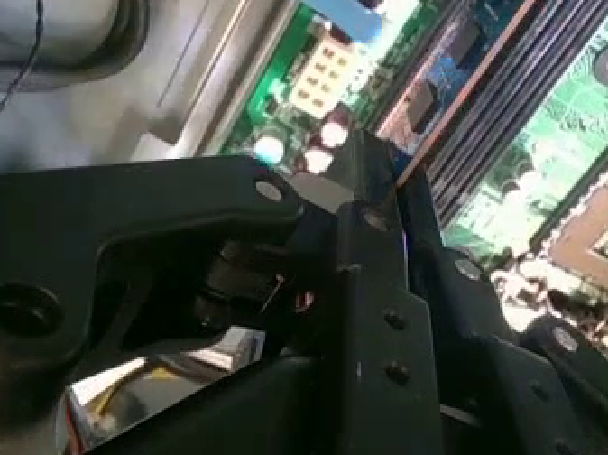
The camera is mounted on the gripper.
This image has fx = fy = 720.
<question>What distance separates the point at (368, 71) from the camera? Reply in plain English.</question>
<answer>The camera sees the point at (368, 71) at a depth of 18.0cm.</answer>
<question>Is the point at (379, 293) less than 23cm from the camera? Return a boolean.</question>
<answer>True</answer>
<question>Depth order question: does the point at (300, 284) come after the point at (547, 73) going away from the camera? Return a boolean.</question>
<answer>False</answer>
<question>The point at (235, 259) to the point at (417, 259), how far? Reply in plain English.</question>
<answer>The point at (235, 259) and the point at (417, 259) sit about 3.5cm from each other.</answer>
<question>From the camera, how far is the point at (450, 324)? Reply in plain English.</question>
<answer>The point at (450, 324) lies at roughly 10.7cm from the camera.</answer>
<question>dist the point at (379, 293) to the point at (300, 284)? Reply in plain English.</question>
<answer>The distance of the point at (379, 293) from the point at (300, 284) is about 1.9cm.</answer>
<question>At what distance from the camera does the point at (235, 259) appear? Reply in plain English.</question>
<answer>The z-distance from the camera to the point at (235, 259) is 10.6cm.</answer>
